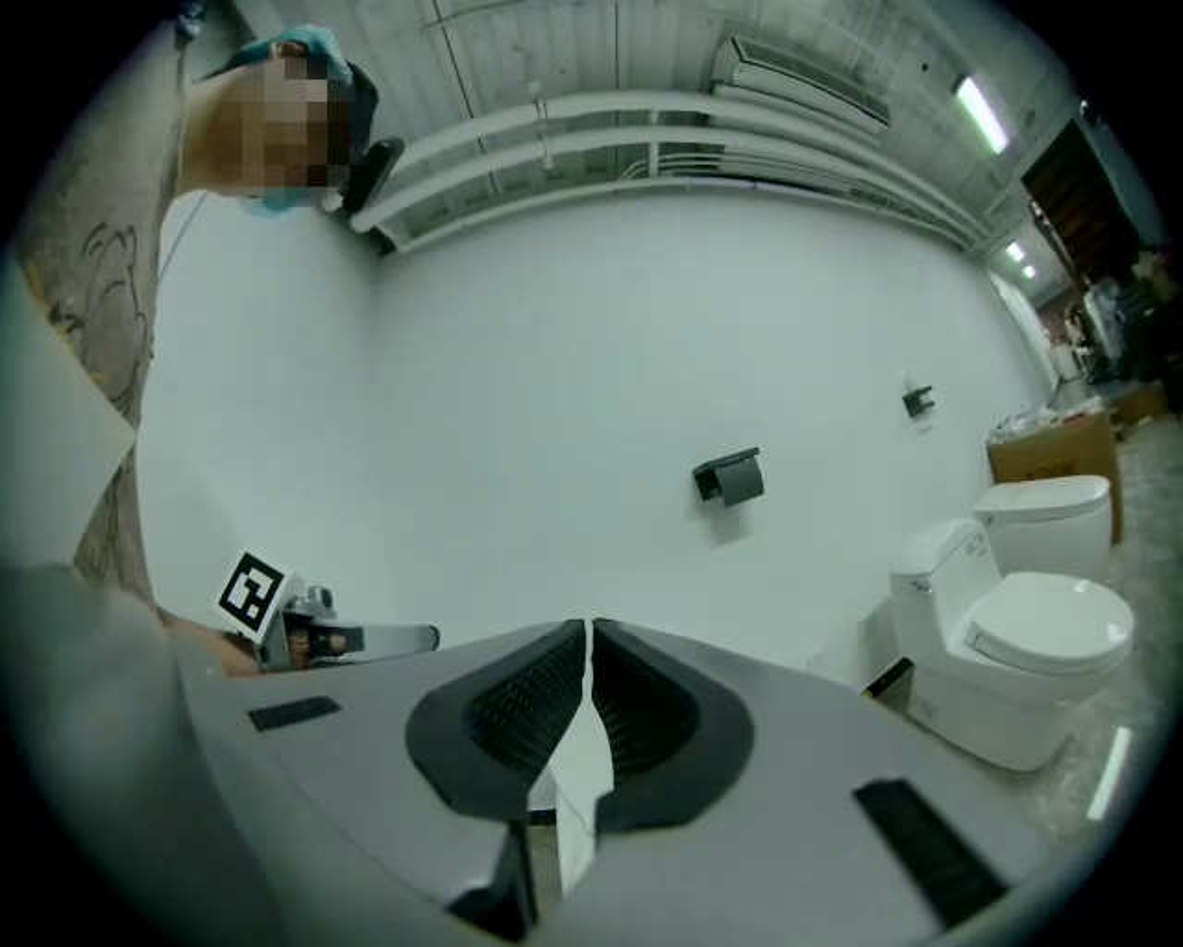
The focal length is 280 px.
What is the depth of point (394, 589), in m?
0.794
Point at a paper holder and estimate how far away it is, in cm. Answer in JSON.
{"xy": [731, 476], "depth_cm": 69.0}
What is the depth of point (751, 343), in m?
0.867
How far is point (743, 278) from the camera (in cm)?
92.5
